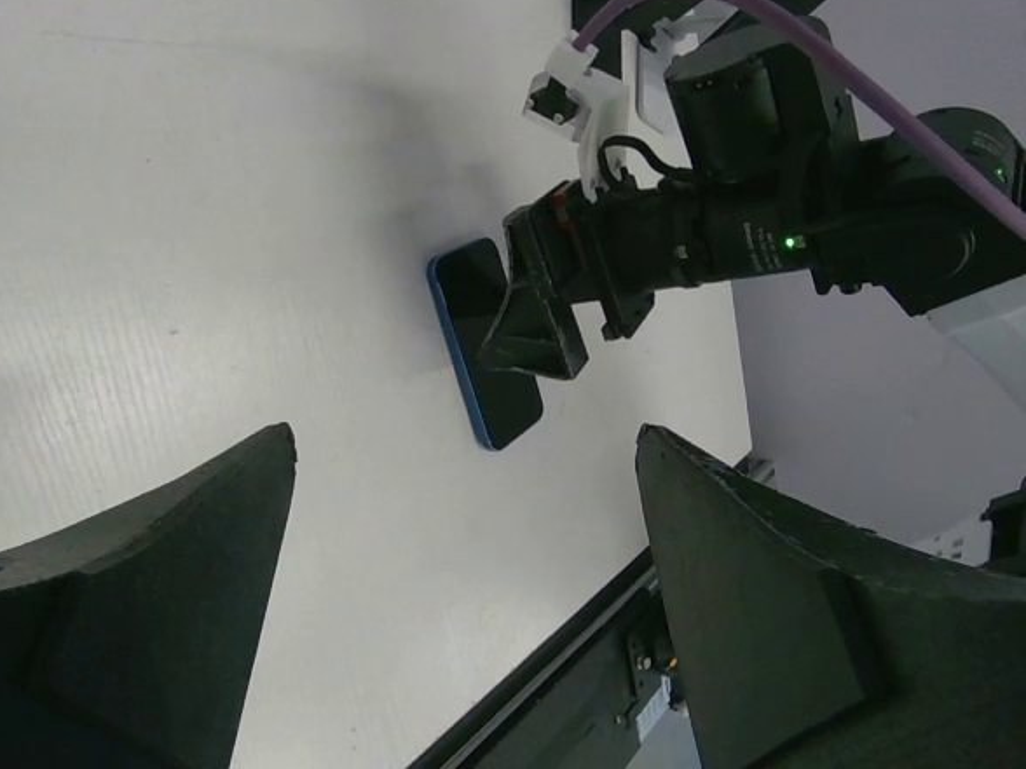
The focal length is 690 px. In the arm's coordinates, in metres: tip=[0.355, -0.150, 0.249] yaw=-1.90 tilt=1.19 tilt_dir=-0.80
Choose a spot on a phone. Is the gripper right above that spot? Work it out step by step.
Phone: pixel (465, 276)
Where the gripper would land: (79, 430)
Error right in the image: about 0.236 m
Error up in the image: about 0.104 m
Image right, in the arm's axes = (cos(yaw), sin(yaw)) = (cos(-1.90), sin(-1.90)) = (-0.323, -0.946)
Image up, in the arm's axes = (-sin(yaw), cos(yaw)) = (0.946, -0.323)
Move = error right * image right + error up * image up = 0.236 * (-0.323, -0.946) + 0.104 * (0.946, -0.323) = (0.022, -0.257) m
Goal = tip + move = (0.355, -0.150) + (0.022, -0.257) = (0.377, -0.407) m
Distance to move = sqrt(0.022^2 + (-0.257)^2) = 0.258 m
Lined up (within 0.02 m)? 0.258 >= 0.02, so no
